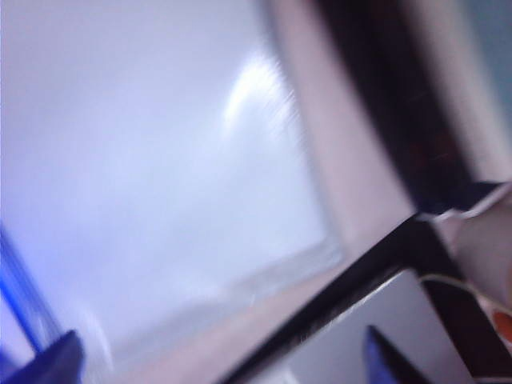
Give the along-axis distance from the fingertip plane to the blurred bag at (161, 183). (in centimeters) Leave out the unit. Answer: 17.1
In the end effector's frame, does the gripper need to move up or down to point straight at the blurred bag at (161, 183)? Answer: down
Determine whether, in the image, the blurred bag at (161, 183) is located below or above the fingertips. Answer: above
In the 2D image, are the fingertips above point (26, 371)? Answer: yes
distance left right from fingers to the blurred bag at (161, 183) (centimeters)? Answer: 6.9 left
